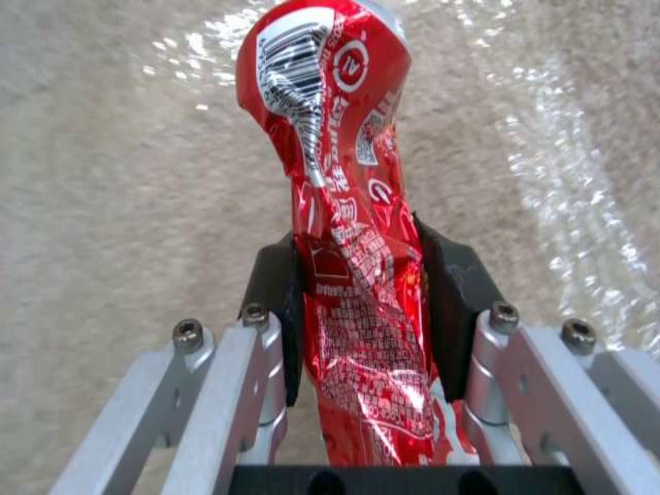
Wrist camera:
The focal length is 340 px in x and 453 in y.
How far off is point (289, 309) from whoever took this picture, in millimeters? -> 89 mm
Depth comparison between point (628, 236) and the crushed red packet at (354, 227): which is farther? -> Point (628, 236)
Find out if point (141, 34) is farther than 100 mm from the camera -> Yes
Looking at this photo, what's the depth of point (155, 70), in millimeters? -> 197 mm
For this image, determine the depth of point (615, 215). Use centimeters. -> 16.0 cm
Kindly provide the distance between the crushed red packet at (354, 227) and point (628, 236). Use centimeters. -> 14.6 cm
